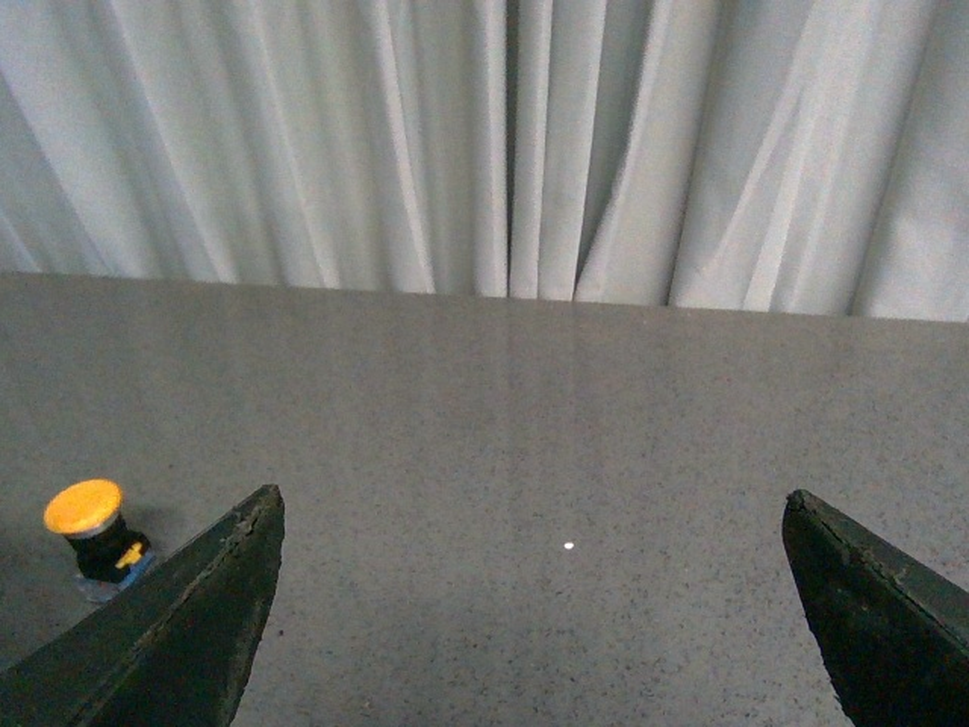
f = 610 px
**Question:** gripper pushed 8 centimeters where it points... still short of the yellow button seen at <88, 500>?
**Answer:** yes

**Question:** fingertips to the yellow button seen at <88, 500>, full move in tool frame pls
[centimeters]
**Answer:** left: 22.7 centimeters, down: 15.8 centimeters, forward: 17.3 centimeters

